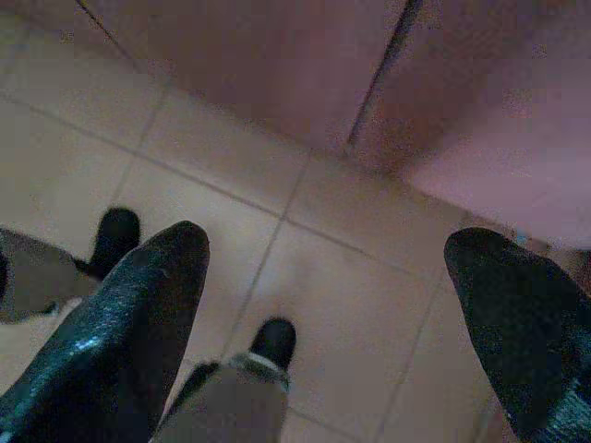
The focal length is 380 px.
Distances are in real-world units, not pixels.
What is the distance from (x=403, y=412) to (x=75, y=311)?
67.7cm

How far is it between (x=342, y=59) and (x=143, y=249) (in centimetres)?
27.4

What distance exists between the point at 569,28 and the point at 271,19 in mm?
199

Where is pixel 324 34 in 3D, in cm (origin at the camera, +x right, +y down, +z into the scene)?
(2.3, -13.9, 28.3)

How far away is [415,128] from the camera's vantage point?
374 millimetres

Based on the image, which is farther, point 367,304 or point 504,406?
point 367,304

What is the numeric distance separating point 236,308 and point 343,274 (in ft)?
0.633

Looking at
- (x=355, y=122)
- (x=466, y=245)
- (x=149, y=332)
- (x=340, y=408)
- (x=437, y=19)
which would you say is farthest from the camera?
(x=340, y=408)

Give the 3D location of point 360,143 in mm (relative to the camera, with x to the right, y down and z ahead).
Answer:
(86, -95, 483)

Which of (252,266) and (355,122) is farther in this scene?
(252,266)

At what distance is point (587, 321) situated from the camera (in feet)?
0.195

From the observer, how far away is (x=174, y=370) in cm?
7.8

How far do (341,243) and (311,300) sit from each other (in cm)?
11.1

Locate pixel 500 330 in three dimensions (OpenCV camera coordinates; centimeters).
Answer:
(4.2, 2.3, 7.6)

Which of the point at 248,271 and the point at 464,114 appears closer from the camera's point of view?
the point at 464,114

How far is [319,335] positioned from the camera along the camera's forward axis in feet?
2.084

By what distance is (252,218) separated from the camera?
0.655 m

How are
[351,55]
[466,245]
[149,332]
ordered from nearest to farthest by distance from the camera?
[149,332], [466,245], [351,55]

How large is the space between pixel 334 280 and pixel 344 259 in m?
0.039

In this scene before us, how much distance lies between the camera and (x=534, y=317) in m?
0.065

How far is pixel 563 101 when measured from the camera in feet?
0.766

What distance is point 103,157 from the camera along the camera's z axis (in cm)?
66.0

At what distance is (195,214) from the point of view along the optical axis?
2.134 ft
